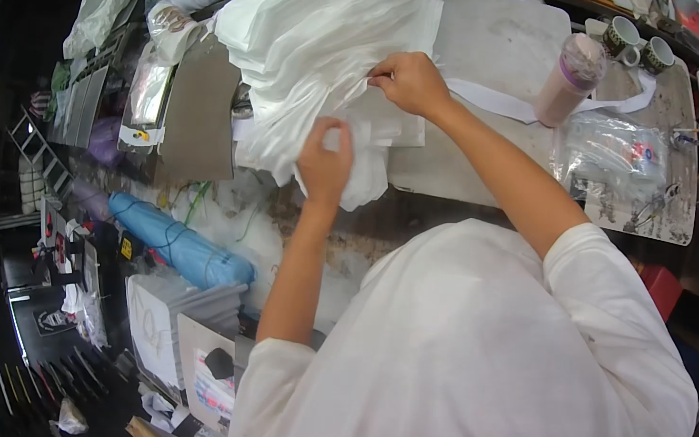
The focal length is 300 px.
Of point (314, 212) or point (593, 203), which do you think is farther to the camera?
point (593, 203)

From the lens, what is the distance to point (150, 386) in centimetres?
113.7

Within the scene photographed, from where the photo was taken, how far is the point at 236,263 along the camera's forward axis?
65.53 inches

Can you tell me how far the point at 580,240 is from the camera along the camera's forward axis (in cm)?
23.7

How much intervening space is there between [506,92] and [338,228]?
110.2 centimetres

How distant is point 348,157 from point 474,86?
37.3 cm

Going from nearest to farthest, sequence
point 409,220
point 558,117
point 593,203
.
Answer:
point 558,117
point 593,203
point 409,220

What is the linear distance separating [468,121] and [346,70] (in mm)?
190

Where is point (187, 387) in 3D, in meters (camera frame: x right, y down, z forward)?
(-0.729, 0.738, 0.997)

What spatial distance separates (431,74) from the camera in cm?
34.7

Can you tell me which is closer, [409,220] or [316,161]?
[316,161]

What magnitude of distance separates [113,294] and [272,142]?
100.75 inches

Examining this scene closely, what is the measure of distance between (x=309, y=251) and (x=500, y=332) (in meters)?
0.281

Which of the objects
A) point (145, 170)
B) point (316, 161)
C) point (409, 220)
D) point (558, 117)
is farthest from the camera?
point (145, 170)

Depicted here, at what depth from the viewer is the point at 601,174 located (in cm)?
44.9

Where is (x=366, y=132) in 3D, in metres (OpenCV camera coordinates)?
(0.029, -0.149, 0.499)

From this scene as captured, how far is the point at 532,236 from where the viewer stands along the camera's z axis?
0.309 m

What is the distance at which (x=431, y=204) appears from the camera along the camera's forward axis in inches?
57.02

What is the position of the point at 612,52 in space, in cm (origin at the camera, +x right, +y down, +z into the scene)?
(62.7, -40.4, 40.9)

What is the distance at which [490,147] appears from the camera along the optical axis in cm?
31.7

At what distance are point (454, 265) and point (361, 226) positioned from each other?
1151 millimetres

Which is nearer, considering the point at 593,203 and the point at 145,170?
the point at 593,203

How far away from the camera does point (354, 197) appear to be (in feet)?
1.939
